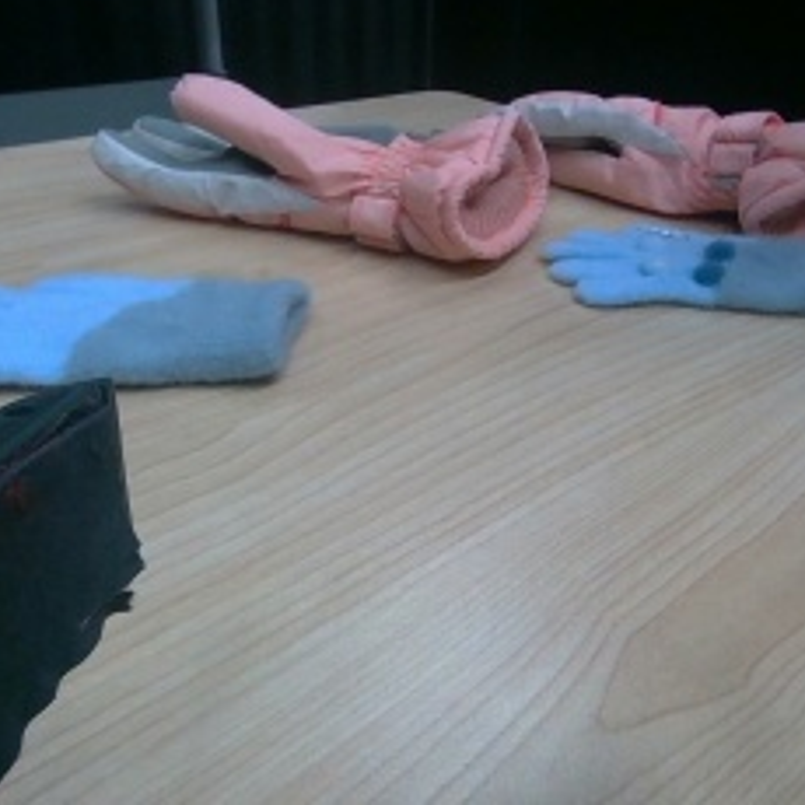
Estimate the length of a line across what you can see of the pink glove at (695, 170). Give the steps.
True size ≈ 5.2 cm
Endpoints: (690, 210), (705, 110)
Apparent size = √((705 - 690)² + (210 - 110)²) = 101 px
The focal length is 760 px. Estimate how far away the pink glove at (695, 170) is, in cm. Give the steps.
Distance from the camera = focal length · true size / apparent size = 760 · 5.2 / 101 = 39.1 cm
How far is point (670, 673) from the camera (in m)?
0.156
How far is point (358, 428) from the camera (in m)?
0.226
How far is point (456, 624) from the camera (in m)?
0.165
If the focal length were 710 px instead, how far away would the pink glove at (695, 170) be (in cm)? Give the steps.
Distance from the camera = focal length · true size / apparent size = 710 · 5.2 / 101 = 36.6 cm
